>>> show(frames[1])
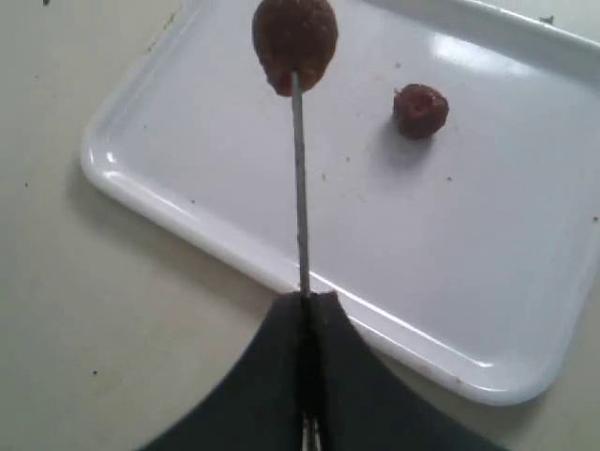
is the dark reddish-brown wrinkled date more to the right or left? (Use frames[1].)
Right
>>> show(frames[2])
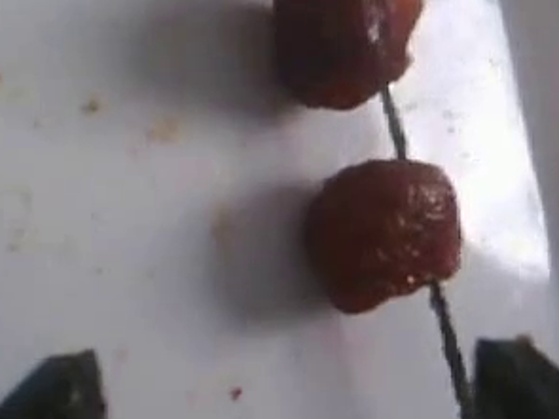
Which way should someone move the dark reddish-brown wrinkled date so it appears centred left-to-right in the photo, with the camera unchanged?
Left
